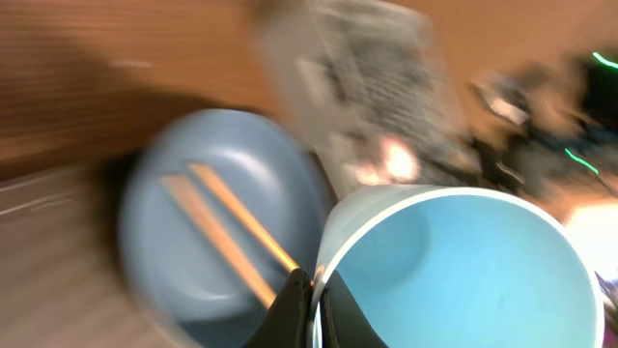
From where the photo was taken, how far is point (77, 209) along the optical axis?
0.688 feet

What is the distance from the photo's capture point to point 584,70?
307 mm

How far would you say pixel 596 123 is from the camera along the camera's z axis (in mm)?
302

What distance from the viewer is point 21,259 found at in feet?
0.599

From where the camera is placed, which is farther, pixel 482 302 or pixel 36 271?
pixel 36 271

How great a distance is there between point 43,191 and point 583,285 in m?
0.272

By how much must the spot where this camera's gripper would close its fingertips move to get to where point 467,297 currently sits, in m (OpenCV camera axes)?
(0.063, 0.015, 0.029)

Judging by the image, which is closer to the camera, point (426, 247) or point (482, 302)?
point (482, 302)

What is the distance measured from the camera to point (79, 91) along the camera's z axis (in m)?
0.228

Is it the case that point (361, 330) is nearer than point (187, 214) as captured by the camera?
Yes

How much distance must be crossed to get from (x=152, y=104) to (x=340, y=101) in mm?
199

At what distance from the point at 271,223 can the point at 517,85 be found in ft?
0.959

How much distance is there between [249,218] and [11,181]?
17.8 centimetres

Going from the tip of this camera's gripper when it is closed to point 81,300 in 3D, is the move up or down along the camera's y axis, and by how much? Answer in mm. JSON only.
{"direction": "down", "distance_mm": 47}

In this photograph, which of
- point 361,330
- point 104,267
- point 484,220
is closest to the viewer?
point 361,330

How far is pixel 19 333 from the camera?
17.5 centimetres

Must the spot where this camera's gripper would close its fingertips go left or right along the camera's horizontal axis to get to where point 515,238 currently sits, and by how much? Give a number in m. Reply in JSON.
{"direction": "right", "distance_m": 0.071}

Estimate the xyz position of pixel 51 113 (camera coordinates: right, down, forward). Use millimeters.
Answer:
(-177, -41, 212)

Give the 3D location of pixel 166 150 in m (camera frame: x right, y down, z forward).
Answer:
(-0.112, -0.018, 0.241)

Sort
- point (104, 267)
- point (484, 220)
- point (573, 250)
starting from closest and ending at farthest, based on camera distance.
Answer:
point (573, 250), point (484, 220), point (104, 267)

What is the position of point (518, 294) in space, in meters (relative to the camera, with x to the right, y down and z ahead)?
(0.071, 0.041, 0.107)

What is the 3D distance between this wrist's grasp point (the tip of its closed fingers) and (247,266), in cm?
21.8

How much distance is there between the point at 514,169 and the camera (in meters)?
0.317

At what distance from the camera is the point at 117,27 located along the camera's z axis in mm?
262

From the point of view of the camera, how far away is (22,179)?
18.8 cm

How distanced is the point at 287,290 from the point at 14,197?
0.202 m

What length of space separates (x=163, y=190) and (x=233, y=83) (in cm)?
15.5
